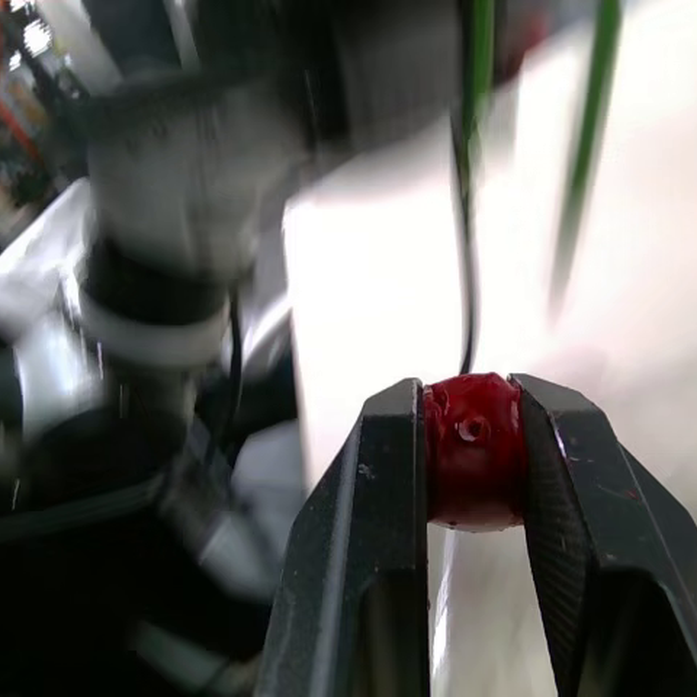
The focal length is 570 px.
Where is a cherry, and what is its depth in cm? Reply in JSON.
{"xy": [471, 449], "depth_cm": 8.3}
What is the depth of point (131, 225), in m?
0.201
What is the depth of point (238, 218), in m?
0.212
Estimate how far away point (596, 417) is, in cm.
7.6
